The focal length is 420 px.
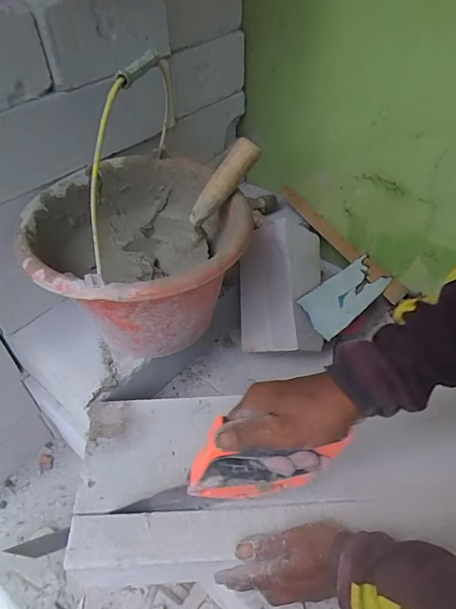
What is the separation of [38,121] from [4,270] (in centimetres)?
20.7

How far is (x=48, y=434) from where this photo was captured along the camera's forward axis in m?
0.82

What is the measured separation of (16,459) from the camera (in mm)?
788

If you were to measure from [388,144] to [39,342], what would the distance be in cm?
64.8

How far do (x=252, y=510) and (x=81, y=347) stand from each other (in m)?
0.34

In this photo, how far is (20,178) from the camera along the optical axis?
1.789 feet

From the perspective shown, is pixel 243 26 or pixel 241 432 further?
pixel 243 26

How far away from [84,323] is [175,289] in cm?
26.5

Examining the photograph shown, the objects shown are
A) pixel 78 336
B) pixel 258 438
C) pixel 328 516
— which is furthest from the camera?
pixel 78 336

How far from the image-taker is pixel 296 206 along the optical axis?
858 millimetres

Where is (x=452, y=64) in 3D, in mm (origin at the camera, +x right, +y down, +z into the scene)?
(307, -327, 574)

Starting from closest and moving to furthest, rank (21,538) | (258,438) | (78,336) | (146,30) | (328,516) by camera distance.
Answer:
(258,438)
(328,516)
(146,30)
(78,336)
(21,538)

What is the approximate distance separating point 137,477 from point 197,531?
0.10m

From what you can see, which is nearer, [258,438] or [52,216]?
[258,438]

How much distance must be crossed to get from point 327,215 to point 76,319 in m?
0.52

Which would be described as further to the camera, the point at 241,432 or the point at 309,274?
the point at 309,274

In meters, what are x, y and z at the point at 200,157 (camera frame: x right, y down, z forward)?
(-0.053, -0.284, 0.817)

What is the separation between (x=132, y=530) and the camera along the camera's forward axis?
0.46 m

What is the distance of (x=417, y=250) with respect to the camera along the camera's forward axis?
768 millimetres

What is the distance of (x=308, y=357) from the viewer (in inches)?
28.54

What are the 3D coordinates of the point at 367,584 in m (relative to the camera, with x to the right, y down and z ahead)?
(0.120, 0.242, 0.365)

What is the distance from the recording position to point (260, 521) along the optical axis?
46.7cm

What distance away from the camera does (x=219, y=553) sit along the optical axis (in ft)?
1.47
